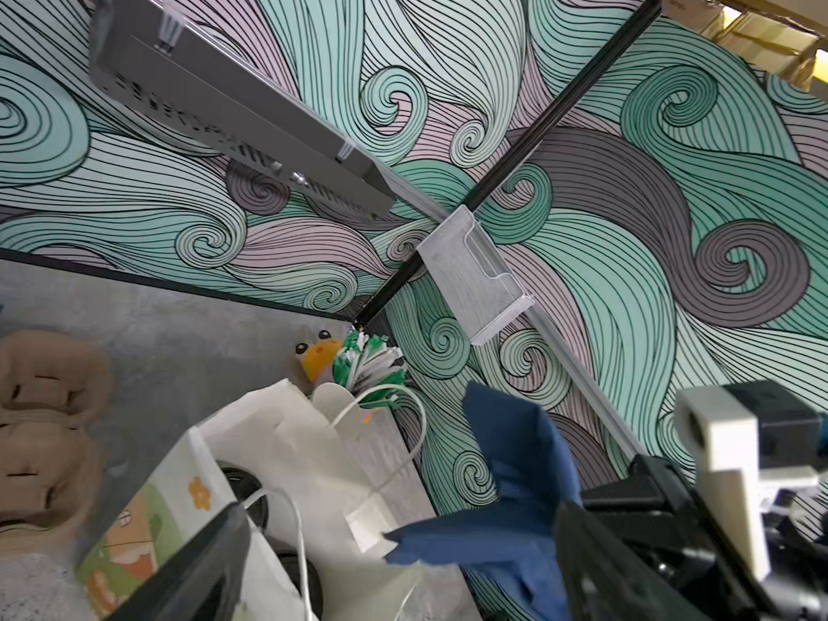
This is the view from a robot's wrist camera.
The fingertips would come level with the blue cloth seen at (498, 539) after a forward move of 2.6 inches.
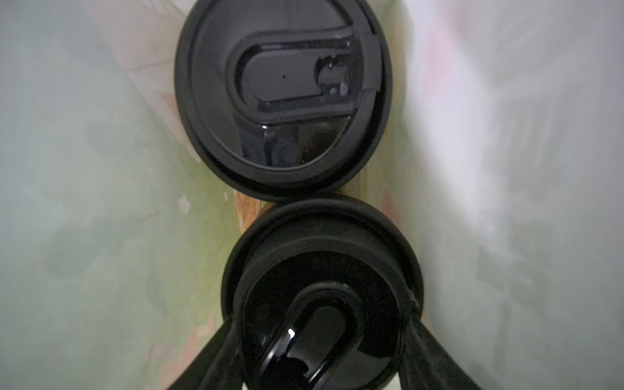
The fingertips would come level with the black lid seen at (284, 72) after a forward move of 1.1 inches.
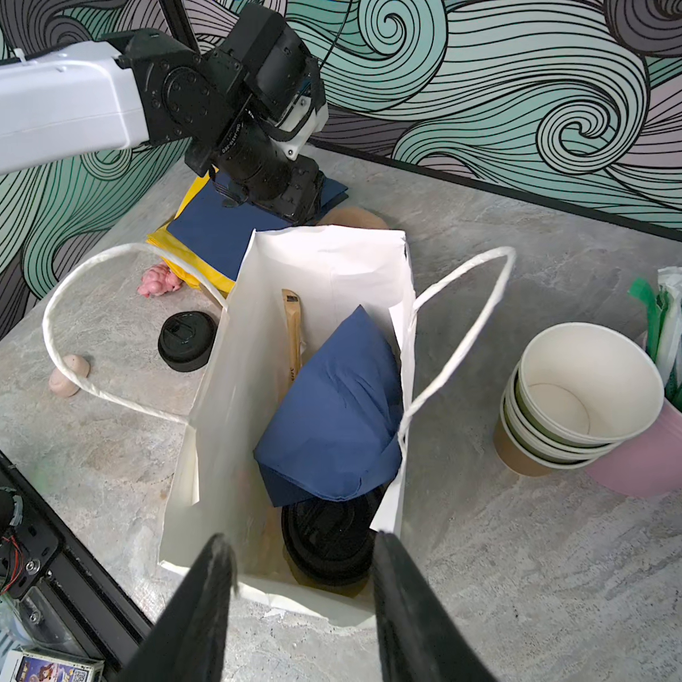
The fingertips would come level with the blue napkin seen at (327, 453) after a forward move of 5.4 inches.
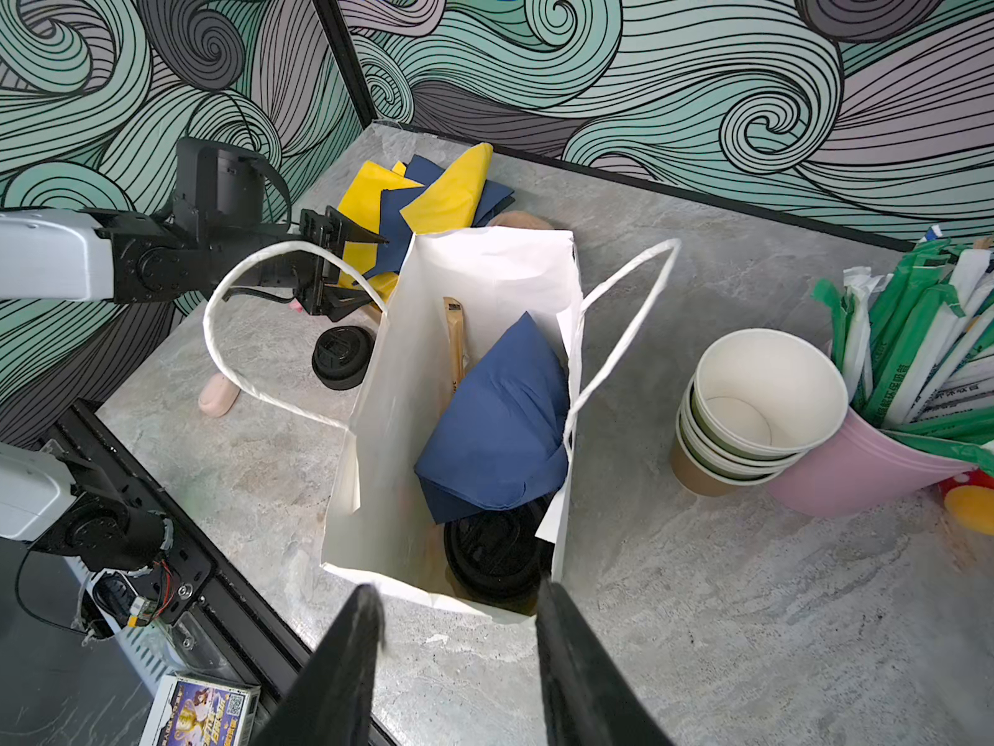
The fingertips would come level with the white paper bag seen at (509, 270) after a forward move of 9.5 inches.
